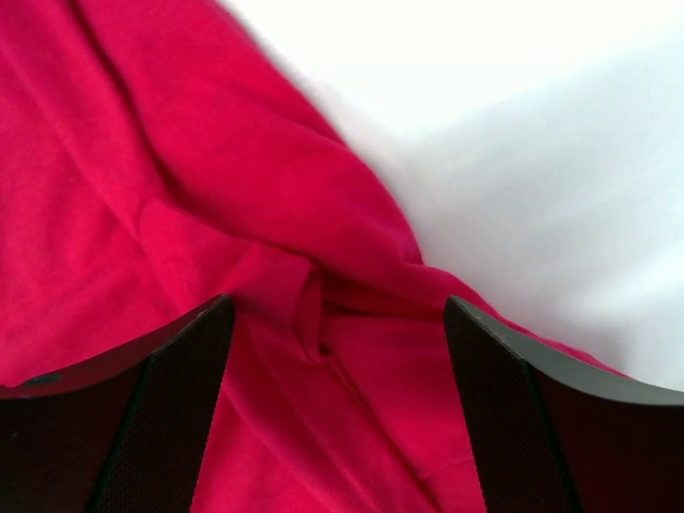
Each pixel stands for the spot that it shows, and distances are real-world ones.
Please compute the straight-line distance between pixel x=294, y=16 and pixel x=348, y=451.
18.7 cm.
For the log: distance between pixel x=583, y=444 and pixel x=206, y=265?
13.8 cm.
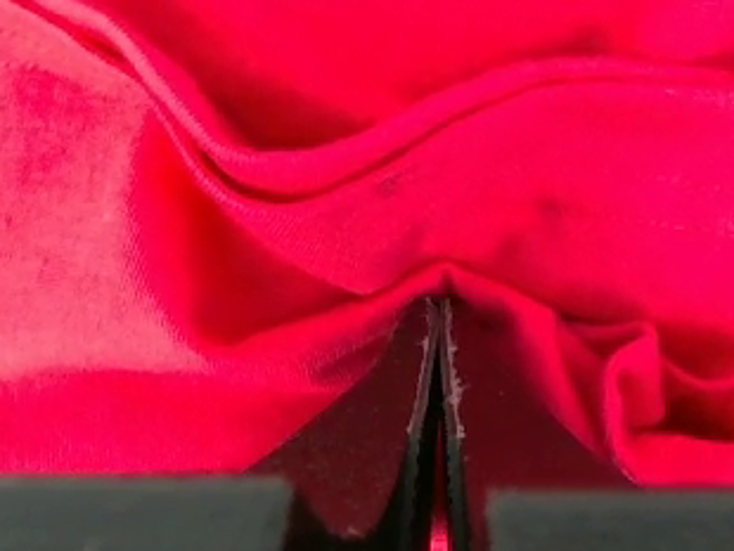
Please compute the straight-line distance between pixel x=410, y=169 and pixel x=280, y=67.
2.4 cm.
For the log: distance between pixel x=713, y=178 and pixel x=129, y=183?
8.4 cm.
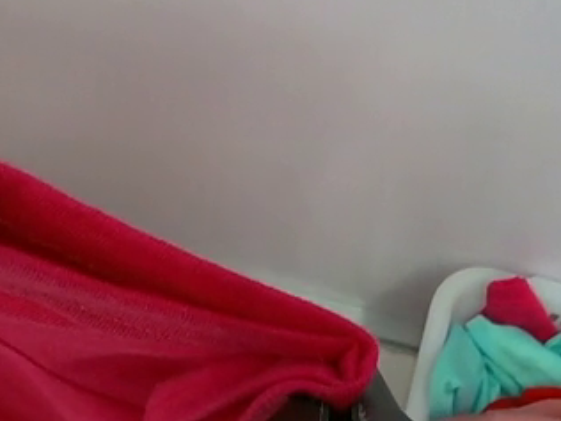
Please compute the straight-line distance between pixel x=522, y=292 and pixel x=329, y=395.
34.3 cm.
For the log: distance between pixel x=0, y=43 and pixel x=542, y=395?
37.3 cm.
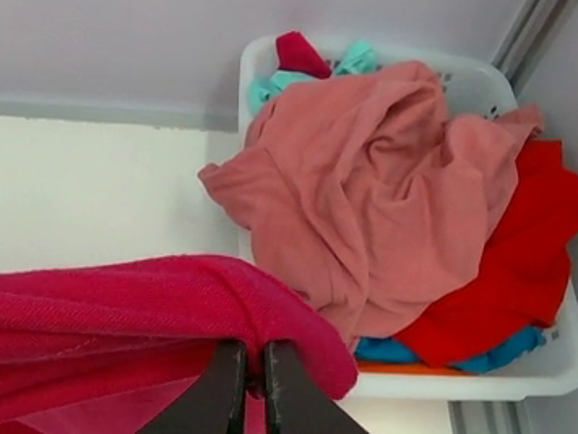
Please compute the straight-line distance between pixel x=403, y=306 and pixel x=31, y=353.
35.5 cm.
For the log: distance between pixel x=301, y=369 and pixel x=500, y=428?
50.0 cm.
